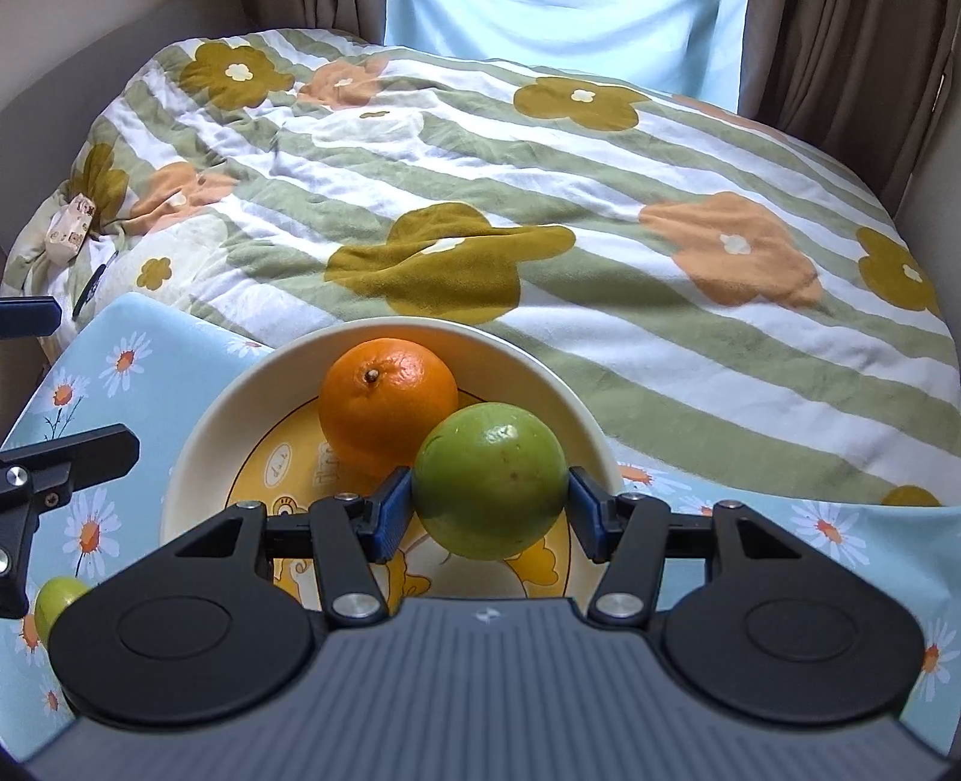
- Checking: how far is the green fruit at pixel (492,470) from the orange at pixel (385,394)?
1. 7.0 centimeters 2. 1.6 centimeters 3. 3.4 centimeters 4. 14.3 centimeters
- 1.
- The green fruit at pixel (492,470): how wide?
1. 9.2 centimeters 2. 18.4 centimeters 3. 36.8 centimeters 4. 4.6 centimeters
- 4.
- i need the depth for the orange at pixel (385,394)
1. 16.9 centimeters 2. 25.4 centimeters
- 1.
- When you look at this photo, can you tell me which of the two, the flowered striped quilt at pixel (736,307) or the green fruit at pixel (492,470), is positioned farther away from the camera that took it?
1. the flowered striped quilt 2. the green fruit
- 1.
